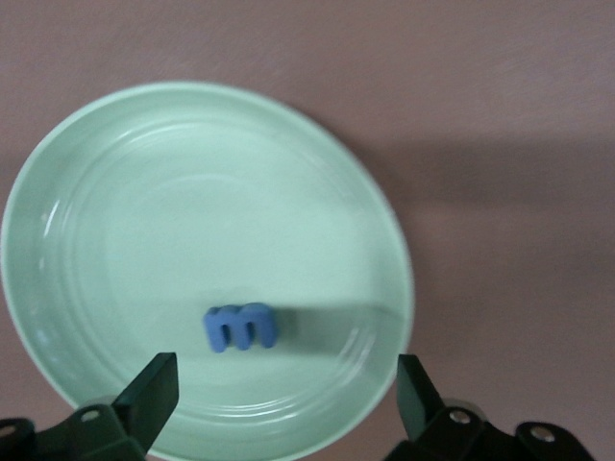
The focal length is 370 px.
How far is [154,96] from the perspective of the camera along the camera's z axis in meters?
0.16

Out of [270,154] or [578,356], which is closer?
[270,154]

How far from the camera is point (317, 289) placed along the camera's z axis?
19.2 cm

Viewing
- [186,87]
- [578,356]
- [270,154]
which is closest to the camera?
[186,87]

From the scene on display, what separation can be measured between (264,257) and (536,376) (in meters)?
0.16

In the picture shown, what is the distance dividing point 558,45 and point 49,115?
0.791ft

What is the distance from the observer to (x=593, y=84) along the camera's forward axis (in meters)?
0.16

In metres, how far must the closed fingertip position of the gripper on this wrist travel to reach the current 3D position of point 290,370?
0.04

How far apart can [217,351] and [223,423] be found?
0.05 m

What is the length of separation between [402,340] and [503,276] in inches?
2.59

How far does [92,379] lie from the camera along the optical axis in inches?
8.22

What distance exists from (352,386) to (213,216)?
0.11 m

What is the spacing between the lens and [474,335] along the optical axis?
20.0 centimetres

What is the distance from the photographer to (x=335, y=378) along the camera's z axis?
0.655ft

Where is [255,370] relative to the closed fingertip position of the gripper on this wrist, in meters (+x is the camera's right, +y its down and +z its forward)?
(-0.021, 0.014, 0.045)

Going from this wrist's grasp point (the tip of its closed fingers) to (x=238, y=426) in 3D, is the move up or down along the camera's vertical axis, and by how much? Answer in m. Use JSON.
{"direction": "down", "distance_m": 0.049}

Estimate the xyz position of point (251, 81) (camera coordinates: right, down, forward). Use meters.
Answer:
(-0.028, -0.072, 0.173)

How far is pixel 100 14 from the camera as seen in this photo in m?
0.17

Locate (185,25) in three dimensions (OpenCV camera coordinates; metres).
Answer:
(-0.057, -0.096, 0.169)

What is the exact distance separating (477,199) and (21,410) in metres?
0.30

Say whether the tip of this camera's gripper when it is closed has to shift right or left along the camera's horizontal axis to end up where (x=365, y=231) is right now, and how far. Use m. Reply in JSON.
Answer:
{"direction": "right", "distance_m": 0.036}

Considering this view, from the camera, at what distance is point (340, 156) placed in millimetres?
152

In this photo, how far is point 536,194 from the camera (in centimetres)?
17.7

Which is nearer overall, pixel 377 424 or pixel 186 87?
pixel 186 87

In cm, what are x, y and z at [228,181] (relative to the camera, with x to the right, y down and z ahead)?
(-4.0, -2.6, 18.2)

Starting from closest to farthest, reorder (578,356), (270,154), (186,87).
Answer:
1. (186,87)
2. (270,154)
3. (578,356)

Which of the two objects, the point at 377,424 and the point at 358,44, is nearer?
the point at 358,44
